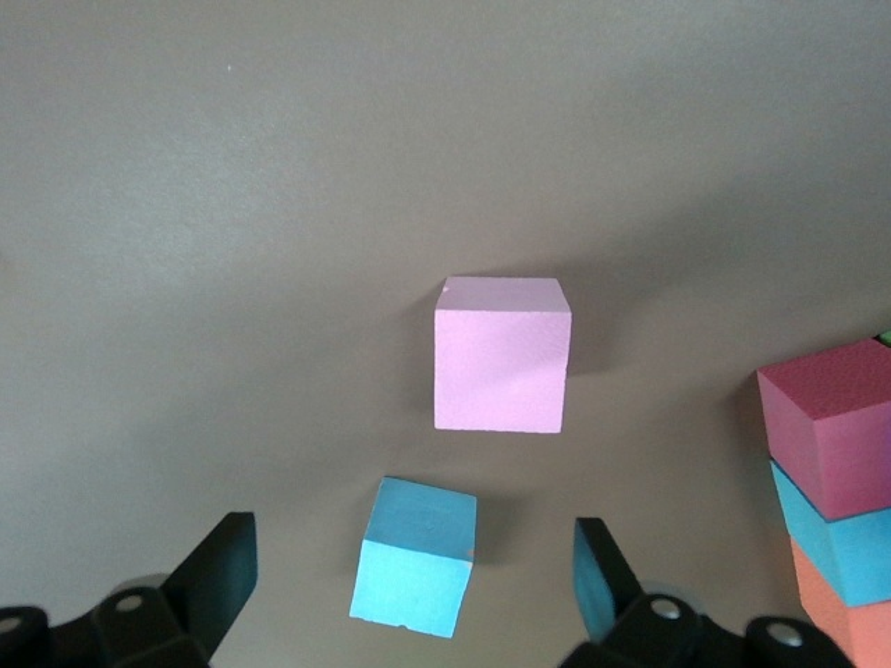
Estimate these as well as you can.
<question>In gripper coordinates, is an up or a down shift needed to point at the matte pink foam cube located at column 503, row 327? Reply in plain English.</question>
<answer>To aim directly at the matte pink foam cube located at column 503, row 327, the end effector must shift, in its own frame, up.</answer>
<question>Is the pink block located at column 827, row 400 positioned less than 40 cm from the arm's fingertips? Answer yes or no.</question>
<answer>Yes.</answer>
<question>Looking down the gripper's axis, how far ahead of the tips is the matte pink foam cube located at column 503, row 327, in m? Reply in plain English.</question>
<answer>Ignoring sideways offset, the matte pink foam cube located at column 503, row 327 is ahead of the fingertips along the tool axis by 0.080 m.</answer>
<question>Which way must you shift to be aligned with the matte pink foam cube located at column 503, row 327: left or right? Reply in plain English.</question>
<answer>The side of the gripper that the matte pink foam cube located at column 503, row 327 is on is the right.</answer>
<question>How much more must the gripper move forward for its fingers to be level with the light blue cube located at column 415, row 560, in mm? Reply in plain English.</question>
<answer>The light blue cube located at column 415, row 560 lies ahead of the gripper tips, along the gripper axis, by 124 mm.</answer>
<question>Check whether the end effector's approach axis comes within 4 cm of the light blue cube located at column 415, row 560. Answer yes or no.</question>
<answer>No.</answer>
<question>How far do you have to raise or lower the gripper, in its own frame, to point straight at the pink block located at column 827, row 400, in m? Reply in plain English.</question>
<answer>The up/down offset of the pink block located at column 827, row 400 from the tool axis, in the tool frame, is 0.025 m up.</answer>
